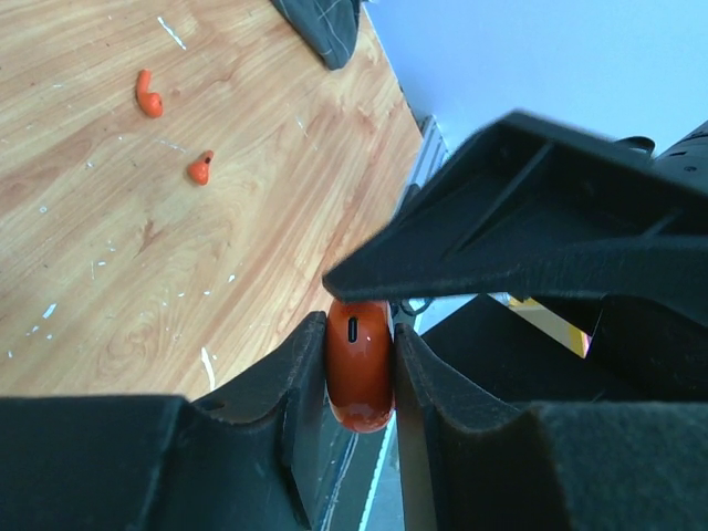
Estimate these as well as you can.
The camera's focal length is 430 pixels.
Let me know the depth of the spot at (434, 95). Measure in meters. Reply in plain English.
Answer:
Depth: 0.767 m.
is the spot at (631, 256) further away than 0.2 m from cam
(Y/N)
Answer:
N.
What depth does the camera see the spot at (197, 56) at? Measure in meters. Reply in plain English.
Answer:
0.336 m or so.
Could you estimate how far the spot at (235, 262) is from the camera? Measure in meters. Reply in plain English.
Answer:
That's 0.335 m.
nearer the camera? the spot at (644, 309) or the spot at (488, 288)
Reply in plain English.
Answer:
The spot at (488, 288).
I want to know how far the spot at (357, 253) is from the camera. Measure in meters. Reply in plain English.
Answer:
0.134 m.
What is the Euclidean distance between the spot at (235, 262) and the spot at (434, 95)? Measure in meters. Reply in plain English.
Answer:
About 0.575 m, straight-line.
